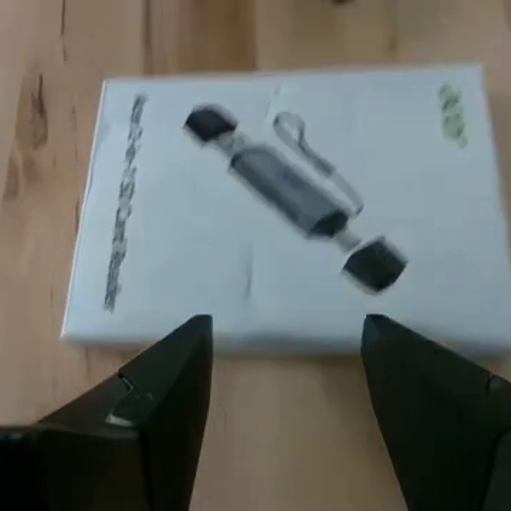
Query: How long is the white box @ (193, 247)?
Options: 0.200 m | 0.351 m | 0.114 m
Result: 0.114 m
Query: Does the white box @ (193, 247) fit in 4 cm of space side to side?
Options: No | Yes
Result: No
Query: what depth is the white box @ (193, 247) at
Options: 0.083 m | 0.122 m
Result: 0.122 m
